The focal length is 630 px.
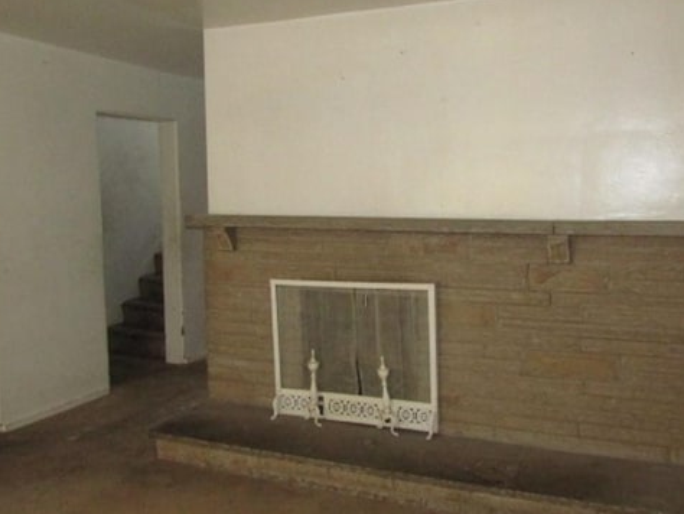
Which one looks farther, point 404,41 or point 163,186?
point 163,186

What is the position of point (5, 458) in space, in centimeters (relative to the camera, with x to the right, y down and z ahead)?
(-172, 103, 334)

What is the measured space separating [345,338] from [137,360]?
2.72 m

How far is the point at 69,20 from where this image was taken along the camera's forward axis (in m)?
3.33

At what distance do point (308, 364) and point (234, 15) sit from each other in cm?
177

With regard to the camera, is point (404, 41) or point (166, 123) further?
point (166, 123)

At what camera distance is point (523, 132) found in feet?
9.02

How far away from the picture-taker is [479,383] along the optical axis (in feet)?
9.58

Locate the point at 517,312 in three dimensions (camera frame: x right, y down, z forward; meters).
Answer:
(0.80, 0.25, 2.82)

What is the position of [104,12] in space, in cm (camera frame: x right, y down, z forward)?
(-115, -119, 315)

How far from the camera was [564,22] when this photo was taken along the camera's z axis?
8.70 feet

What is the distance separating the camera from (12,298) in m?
3.75

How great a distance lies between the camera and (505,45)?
2.76m

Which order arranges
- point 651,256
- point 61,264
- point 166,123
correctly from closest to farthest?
1. point 651,256
2. point 61,264
3. point 166,123

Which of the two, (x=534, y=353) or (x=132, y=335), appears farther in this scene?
(x=132, y=335)

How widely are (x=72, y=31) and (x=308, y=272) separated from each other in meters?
1.86

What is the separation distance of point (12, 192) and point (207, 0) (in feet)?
5.59

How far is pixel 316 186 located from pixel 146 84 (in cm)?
206

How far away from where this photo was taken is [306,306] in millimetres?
3211

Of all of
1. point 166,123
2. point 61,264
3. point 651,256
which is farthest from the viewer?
point 166,123

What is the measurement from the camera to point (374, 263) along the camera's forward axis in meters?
3.08

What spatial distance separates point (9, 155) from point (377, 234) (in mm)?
2203

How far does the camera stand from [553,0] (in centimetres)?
267
